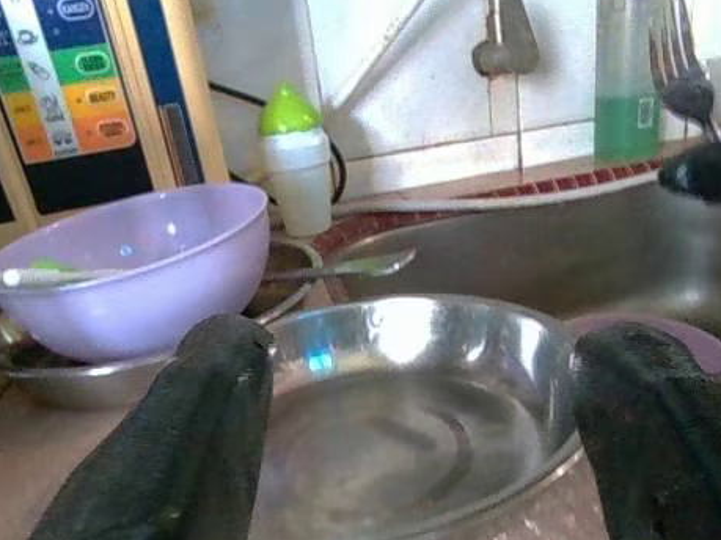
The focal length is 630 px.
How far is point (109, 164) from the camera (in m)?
0.389
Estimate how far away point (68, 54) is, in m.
0.363
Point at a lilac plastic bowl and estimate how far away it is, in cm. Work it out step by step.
Pixel: (110, 311)
Opposite edges: (7, 312), (267, 241)
Size in pixels = √((267 − 7)² + (312 − 241)²) = 270 px
True size ≈ 12.0 cm
Distance = focal length × true size ÷ size in pixels = 630 × 12.0 ÷ 270 = 28.0 cm
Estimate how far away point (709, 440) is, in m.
0.067
